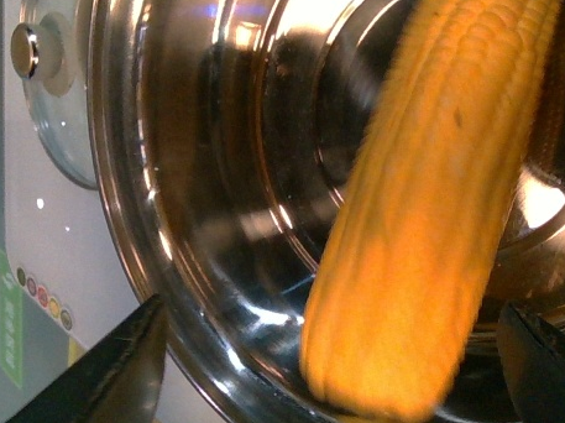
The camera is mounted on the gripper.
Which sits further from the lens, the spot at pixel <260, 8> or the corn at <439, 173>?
The spot at pixel <260, 8> sits farther back.

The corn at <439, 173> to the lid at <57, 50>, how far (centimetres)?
It's about 38 centimetres.

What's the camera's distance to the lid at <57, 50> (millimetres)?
410 millimetres or so.

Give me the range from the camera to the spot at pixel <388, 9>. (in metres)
Estimated at 0.22 metres.

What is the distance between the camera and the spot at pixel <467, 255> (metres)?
0.14 metres from the camera.

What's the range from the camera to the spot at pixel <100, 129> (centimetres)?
The camera is 21 centimetres from the spot at pixel <100, 129>.

